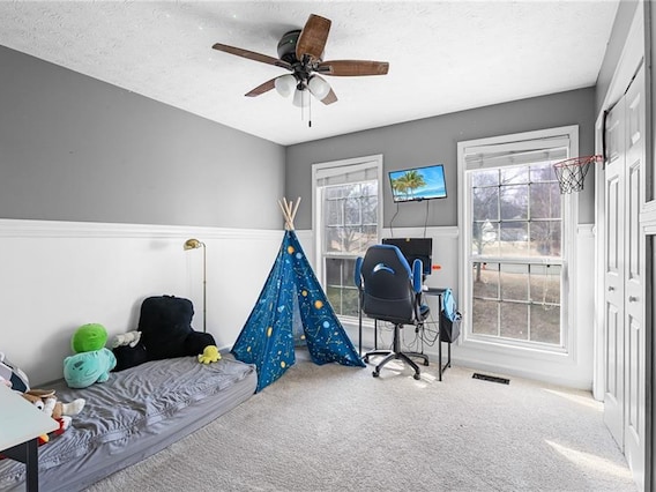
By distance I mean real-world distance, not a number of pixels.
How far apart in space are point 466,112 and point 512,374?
247 cm

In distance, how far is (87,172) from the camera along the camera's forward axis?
9.00 ft

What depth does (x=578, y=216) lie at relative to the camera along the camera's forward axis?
285cm

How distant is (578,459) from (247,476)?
1833 millimetres

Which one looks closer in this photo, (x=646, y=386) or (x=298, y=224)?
(x=646, y=386)

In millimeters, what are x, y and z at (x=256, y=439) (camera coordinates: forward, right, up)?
(2216, -442, -1205)

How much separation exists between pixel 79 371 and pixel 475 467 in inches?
98.4

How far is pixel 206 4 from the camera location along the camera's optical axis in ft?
6.27

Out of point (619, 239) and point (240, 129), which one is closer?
point (619, 239)

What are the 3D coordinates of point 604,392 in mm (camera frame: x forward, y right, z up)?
(2380, 1901, -1004)

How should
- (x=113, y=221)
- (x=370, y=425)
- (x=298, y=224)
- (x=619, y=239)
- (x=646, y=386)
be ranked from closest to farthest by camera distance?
(x=646, y=386)
(x=619, y=239)
(x=370, y=425)
(x=113, y=221)
(x=298, y=224)

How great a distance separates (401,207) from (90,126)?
2816 mm

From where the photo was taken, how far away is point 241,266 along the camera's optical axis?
3.97 m

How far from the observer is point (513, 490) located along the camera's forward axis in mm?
1728

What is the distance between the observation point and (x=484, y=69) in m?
2.56

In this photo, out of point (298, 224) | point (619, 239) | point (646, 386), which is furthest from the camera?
point (298, 224)

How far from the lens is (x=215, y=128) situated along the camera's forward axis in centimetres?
366

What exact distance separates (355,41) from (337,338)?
2499 millimetres

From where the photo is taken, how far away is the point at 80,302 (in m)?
2.68

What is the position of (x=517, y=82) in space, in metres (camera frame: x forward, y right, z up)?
(2.75, 1.50, 1.29)

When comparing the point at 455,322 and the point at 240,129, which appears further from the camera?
the point at 240,129

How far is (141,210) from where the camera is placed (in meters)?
3.07

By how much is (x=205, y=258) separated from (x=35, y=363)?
1502mm
